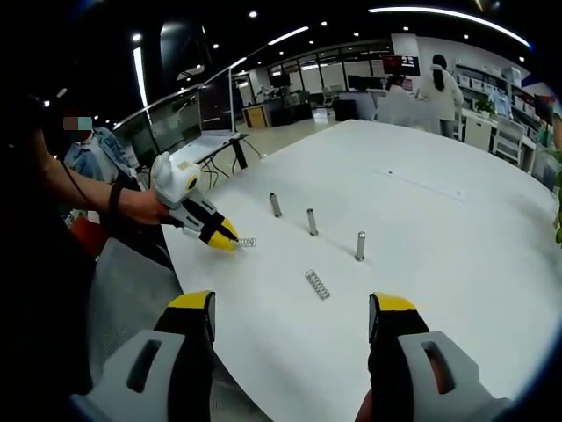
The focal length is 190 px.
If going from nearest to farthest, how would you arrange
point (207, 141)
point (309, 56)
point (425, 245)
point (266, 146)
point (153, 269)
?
1. point (425, 245)
2. point (153, 269)
3. point (207, 141)
4. point (266, 146)
5. point (309, 56)

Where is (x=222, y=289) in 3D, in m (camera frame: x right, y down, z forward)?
(-0.115, 0.131, 0.294)

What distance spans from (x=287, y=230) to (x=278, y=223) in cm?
3.1

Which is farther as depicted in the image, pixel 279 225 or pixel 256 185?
pixel 256 185

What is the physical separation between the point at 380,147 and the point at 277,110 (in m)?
4.864

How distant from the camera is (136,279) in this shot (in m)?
0.242

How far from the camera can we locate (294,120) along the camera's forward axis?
15.668ft

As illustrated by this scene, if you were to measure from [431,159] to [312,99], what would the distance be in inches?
223.74

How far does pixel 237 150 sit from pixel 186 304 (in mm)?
805

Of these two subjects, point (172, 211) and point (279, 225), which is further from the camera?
point (279, 225)

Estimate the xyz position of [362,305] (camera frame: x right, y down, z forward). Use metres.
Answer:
(0.103, 0.127, 0.224)

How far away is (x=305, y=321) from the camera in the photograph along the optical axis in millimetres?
226

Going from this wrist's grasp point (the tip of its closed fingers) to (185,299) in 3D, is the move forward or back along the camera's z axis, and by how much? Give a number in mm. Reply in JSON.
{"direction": "back", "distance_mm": 52}

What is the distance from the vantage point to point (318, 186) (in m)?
0.485

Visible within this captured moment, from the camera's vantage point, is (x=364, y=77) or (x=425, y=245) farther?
(x=364, y=77)

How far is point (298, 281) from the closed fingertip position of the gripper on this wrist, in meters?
0.162

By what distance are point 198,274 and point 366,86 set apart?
19.352ft

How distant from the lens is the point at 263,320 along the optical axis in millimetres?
238

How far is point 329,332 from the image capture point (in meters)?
0.206

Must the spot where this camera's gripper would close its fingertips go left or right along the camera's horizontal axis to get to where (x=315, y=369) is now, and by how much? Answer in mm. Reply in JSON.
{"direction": "right", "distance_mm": 29}

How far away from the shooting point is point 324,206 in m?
0.415

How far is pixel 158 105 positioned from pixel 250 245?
668.5 centimetres

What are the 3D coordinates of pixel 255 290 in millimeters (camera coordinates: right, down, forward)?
(-53, 123, 282)

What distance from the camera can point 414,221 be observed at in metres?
0.315

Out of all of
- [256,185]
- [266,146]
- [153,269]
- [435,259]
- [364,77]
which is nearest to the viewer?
[435,259]

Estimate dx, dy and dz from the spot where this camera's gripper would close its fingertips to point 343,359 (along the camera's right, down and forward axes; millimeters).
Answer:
(64, 116, 46)

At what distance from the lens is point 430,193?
1.195 feet
